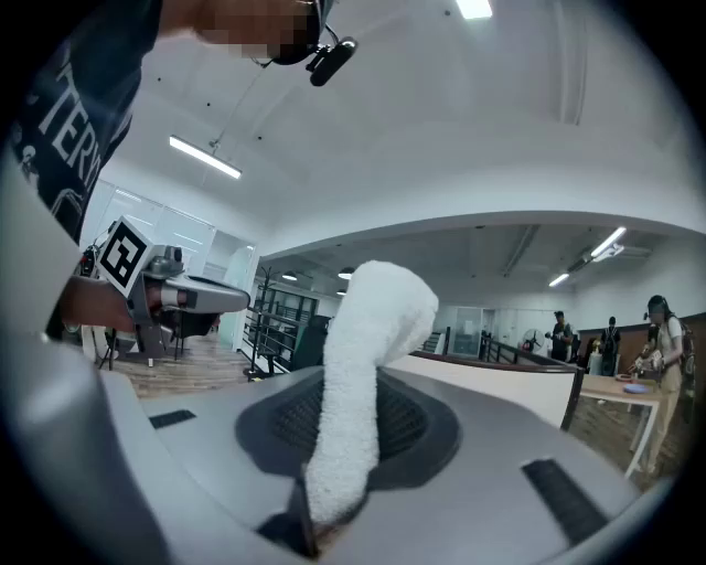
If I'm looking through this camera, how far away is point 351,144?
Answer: ~2.13 m.
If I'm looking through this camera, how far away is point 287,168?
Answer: ~2.69 m.
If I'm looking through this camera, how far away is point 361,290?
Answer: ~0.11 m.
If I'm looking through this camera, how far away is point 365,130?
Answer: ~1.89 m.
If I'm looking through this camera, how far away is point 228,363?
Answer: ~2.17 m.
